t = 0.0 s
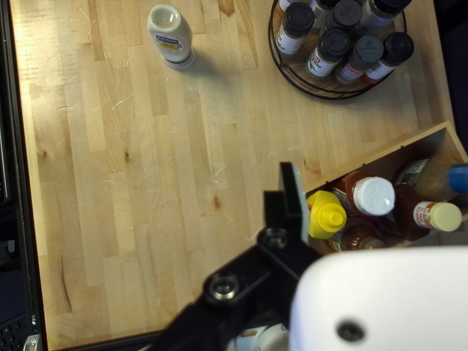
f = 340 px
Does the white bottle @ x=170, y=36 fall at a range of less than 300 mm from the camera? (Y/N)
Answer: N.
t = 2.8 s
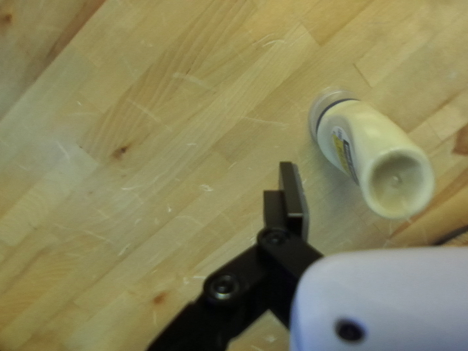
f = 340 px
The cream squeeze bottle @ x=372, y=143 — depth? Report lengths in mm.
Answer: 177 mm.
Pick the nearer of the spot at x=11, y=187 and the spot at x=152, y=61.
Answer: The spot at x=152, y=61.
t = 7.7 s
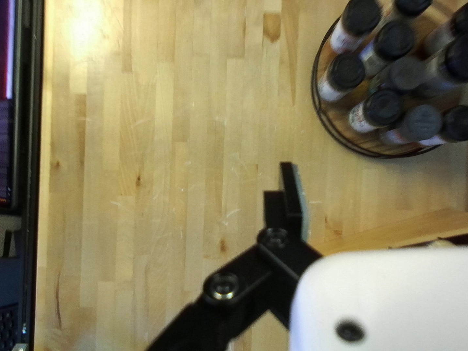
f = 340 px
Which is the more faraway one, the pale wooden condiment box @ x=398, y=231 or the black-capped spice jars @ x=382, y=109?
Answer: The pale wooden condiment box.
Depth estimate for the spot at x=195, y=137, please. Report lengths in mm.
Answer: 556 mm.
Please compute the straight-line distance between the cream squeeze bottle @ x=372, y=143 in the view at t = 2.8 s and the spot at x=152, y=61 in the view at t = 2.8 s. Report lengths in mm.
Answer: 196 mm.
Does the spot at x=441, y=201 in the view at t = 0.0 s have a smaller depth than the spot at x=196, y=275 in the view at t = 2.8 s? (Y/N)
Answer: N.
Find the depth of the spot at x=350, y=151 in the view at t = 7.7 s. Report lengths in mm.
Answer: 539 mm.
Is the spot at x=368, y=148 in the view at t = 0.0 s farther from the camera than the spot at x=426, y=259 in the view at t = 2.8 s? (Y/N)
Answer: Y.
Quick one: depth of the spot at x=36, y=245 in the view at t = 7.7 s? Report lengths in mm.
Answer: 583 mm.
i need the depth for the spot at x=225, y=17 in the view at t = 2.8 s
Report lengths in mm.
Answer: 273 mm.
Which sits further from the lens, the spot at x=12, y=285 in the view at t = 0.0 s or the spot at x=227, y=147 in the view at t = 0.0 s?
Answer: The spot at x=12, y=285 in the view at t = 0.0 s.
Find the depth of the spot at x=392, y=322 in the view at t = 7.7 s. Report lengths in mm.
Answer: 70 mm.
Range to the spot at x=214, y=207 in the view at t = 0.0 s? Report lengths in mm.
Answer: 599 mm.
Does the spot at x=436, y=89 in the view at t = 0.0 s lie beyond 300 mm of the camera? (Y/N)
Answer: Y.
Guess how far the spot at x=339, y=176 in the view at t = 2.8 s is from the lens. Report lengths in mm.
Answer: 321 mm.
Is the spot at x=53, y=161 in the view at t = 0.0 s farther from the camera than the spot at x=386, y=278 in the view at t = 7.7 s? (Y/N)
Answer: Y.
